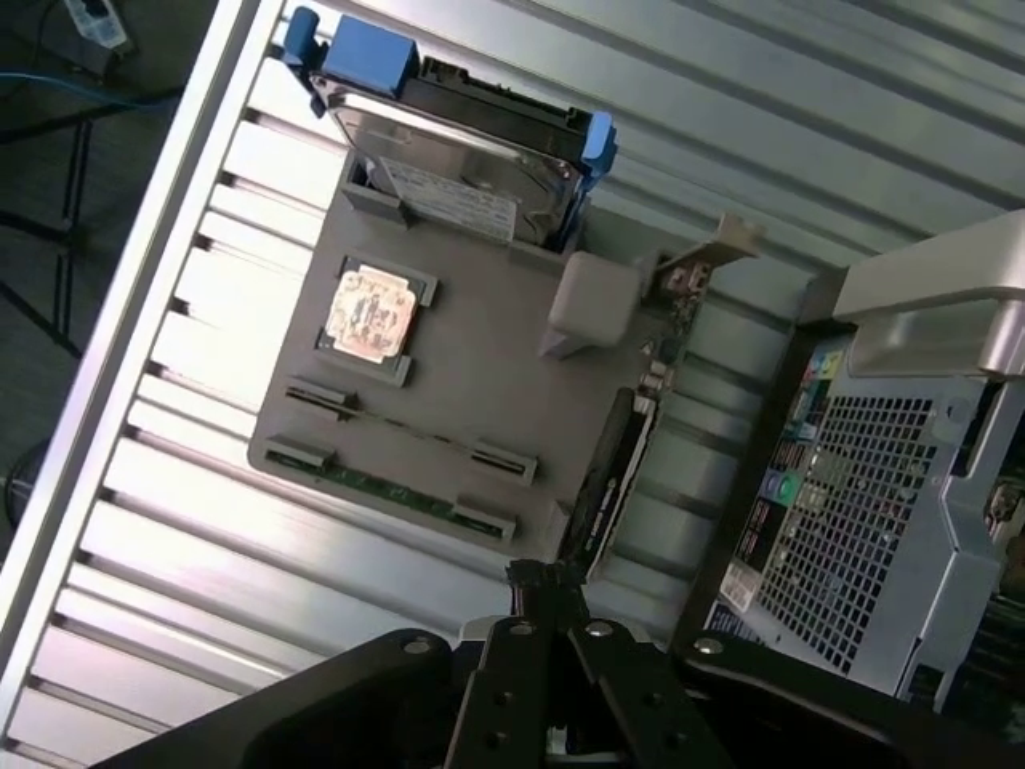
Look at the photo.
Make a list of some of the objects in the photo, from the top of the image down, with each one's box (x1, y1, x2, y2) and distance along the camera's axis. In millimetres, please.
- white power strip: [64, 0, 130, 50], 1157 mm
- computer processor: [283, 8, 617, 250], 229 mm
- silver hard drive: [316, 80, 583, 245], 256 mm
- silver computer case: [721, 213, 1025, 710], 234 mm
- gray plastic block: [548, 252, 642, 348], 227 mm
- computer processor: [325, 264, 416, 364], 347 mm

